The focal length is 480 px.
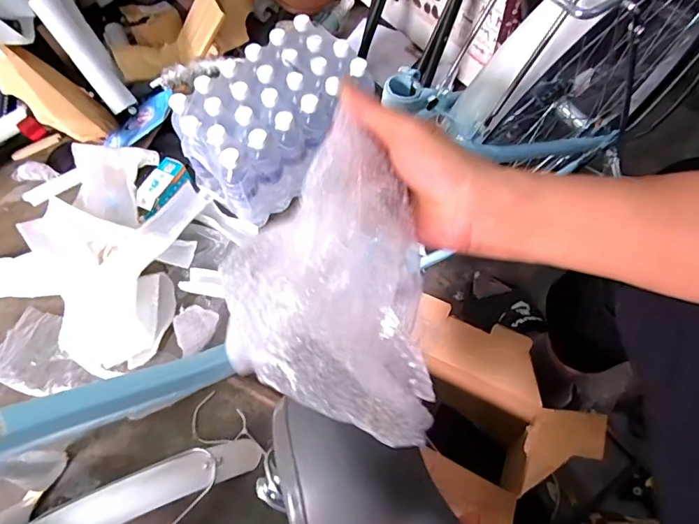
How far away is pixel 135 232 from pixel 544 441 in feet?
2.575

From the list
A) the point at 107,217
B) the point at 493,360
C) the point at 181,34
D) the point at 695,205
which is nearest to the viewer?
the point at 695,205

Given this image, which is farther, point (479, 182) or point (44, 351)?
point (44, 351)

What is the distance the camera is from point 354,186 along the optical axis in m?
0.318

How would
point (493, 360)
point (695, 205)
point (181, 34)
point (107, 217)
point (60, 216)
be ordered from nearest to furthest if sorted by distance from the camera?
1. point (695, 205)
2. point (493, 360)
3. point (60, 216)
4. point (107, 217)
5. point (181, 34)

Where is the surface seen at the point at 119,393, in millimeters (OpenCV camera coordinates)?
(-254, 145, 527)

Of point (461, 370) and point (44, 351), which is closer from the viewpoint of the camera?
point (461, 370)

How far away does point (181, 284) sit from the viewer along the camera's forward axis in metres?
0.930

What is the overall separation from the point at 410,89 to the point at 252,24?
40.06 inches

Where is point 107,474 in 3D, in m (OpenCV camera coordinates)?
(-0.404, 0.355, 0.796)

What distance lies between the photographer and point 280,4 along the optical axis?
1284mm

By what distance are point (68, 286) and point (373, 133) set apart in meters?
0.792

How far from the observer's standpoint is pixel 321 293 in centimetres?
27.1

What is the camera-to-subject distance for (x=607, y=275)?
1.085 ft

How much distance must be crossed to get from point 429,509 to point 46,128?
109.9 cm

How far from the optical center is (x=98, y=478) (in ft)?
2.594

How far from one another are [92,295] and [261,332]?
2.442 ft

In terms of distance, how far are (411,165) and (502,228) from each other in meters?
0.074

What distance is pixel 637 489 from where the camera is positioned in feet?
2.379

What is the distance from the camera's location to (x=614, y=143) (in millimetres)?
707

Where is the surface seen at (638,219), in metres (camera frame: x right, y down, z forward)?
(0.188, -0.028, 0.310)

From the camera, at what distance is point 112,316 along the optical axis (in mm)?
860

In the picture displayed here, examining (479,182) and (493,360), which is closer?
(479,182)
